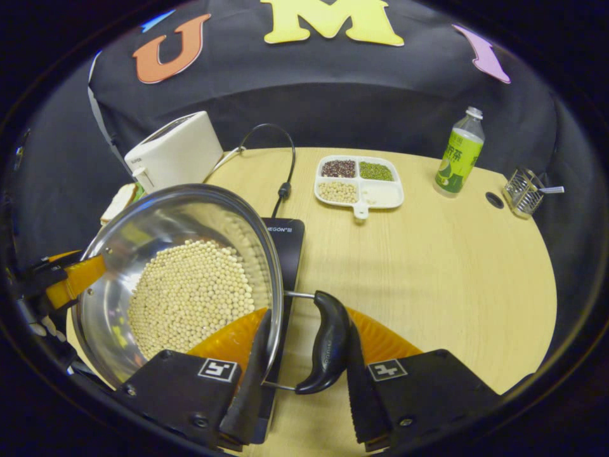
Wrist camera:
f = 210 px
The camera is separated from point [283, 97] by 44 cm.
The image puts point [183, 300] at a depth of 18 cm.
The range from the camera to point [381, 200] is 33 cm.
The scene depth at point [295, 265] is 22 cm.
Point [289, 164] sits 44 cm from the camera.
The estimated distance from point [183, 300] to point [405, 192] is 41 cm.
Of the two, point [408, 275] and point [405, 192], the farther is point [405, 192].
